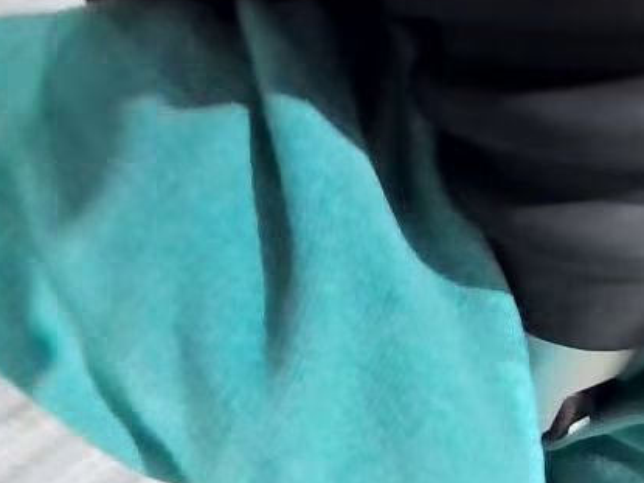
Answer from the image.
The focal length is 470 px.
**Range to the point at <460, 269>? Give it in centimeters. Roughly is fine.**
Approximately 6 centimeters.

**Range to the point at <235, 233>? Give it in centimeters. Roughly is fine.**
Approximately 7 centimeters.

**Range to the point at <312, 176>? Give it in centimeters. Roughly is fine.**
Approximately 6 centimeters.

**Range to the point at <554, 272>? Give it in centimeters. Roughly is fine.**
Approximately 6 centimeters.

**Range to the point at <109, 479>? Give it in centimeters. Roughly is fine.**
Approximately 58 centimeters.

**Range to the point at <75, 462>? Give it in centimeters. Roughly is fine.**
Approximately 57 centimeters.

